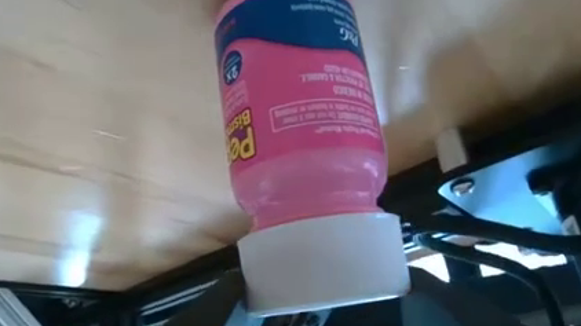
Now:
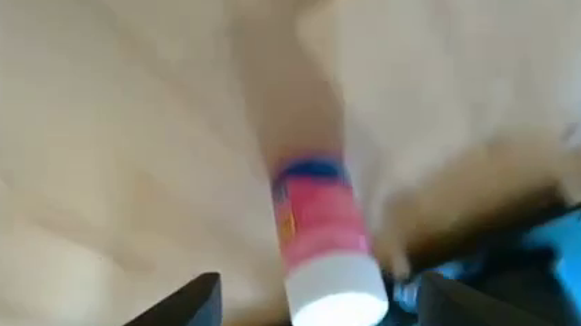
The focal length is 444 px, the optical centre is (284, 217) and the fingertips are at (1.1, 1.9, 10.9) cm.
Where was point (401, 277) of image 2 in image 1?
[452, 168]
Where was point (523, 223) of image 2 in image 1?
out of view
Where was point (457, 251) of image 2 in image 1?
[541, 129]
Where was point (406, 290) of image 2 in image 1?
[458, 185]
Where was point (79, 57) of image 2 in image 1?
out of view
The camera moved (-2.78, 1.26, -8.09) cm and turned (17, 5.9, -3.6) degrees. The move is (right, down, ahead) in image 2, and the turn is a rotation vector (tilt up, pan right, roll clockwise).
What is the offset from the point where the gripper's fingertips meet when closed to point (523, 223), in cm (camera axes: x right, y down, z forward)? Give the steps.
Same point in image 1: out of view, so can't triangulate
Estimated depth: about 25.2 cm
Right of the camera = (x - centre x) * depth / focal length = (523 - 284) * 25.2 / 444 = 13.6 cm
Down from the camera = (y - centre y) * depth / focal length = (223 - 217) * 25.2 / 444 = 0.3 cm
From the fingertips = (right, down, depth) - fingertips = (13.6, 0.3, 25.2) - (1.1, 1.9, 10.9) = (12.5, -1.6, 14.3) cm
If I closed now, would that point be between the fingertips? no
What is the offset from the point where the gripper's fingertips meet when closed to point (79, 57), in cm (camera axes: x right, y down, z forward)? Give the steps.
Same point in image 1: out of view, so can't triangulate
Estimated depth: about 15.0 cm
Right of the camera = (x - centre x) * depth / focal length = (79 - 284) * 15.0 / 444 = -6.9 cm
Down from the camera = (y - centre y) * depth / focal length = (57 - 217) * 15.0 / 444 = -5.4 cm
From the fingertips = (right, down, depth) - fingertips = (-6.9, -5.4, 15.0) - (1.1, 1.9, 10.9) = (-8.0, -7.3, 4.1) cm
If I closed now, would that point be between the fingertips? no
